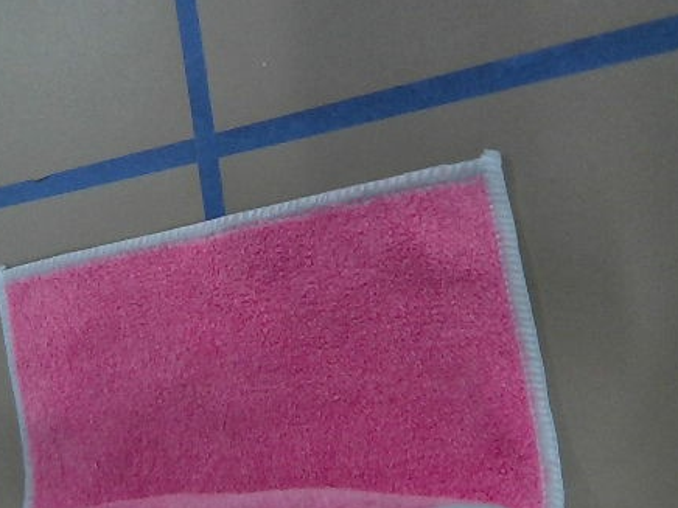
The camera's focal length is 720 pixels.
> Looking at this photo, what's the depth of the spot at pixel (108,392)? Tell me briefly.
31.3 cm.
> Which is the more distant of the spot at pixel (39,112) and the spot at pixel (616,285)? Tell me briefly.
The spot at pixel (39,112) is the more distant one.
> How much distance lies between the spot at pixel (39,112) and the spot at pixel (566,317), point to point? Tell me briefly.
About 24.8 cm.
